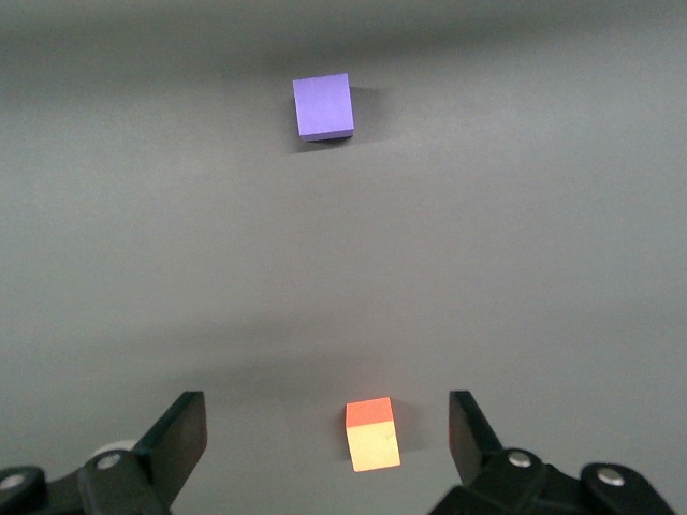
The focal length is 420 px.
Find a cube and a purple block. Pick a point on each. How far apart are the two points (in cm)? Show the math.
Cube: pixel (370, 429), depth ~ 51.9 cm
Purple block: pixel (323, 97), depth ~ 45.9 cm
Difference in the image plane ~ 39.8 cm
Depth difference = 51.9 - 45.9 = 6.0 cm
Distance = sqrt(difference in the image plane**2 + depth difference**2) = sqrt(39.8**2 + 6.0**2) = 40.2 cm
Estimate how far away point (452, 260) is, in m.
0.543
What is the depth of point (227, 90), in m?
0.512
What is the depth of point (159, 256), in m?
0.546
